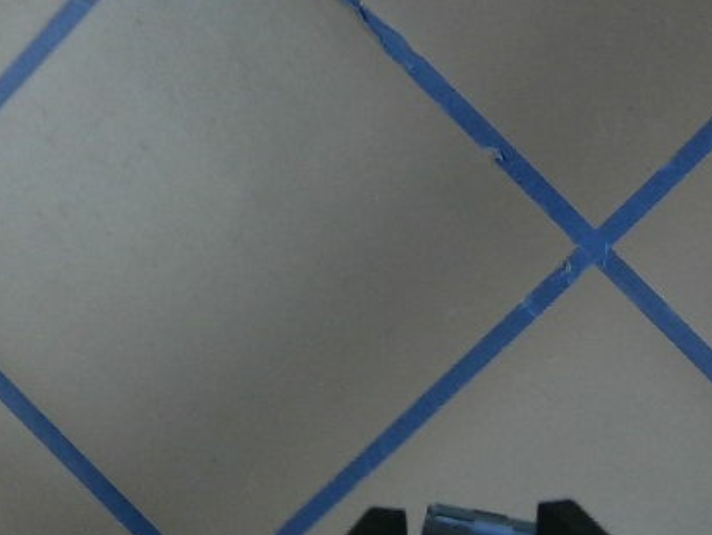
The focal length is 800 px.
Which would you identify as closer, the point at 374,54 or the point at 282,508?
the point at 374,54

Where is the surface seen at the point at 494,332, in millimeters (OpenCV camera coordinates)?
(62, 29, 355)

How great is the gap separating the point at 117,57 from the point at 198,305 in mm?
118

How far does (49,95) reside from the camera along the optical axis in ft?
1.227

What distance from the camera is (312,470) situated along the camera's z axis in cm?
37.3

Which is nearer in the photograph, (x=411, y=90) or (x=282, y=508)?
(x=411, y=90)

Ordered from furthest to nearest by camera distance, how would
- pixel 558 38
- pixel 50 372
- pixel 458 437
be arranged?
pixel 50 372
pixel 458 437
pixel 558 38

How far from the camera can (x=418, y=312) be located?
35.9 cm

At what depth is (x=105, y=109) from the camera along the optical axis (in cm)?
37.1

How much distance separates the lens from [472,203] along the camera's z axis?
35.1 centimetres

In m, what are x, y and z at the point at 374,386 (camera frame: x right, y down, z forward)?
(0.008, 0.054, 0.365)

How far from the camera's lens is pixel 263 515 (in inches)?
14.89

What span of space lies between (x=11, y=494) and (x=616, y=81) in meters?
0.340

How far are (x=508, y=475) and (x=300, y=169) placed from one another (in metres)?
0.167

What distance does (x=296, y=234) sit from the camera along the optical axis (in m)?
0.364

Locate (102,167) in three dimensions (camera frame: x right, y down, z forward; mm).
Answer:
(-116, -46, 374)

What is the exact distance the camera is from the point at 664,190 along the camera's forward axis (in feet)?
1.112

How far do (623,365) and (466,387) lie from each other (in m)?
0.070

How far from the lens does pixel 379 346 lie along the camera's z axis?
36.3 centimetres

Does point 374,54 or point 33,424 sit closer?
point 374,54

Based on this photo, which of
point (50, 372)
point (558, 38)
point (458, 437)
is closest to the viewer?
point (558, 38)

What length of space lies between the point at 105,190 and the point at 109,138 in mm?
24

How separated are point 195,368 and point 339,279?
0.261 ft
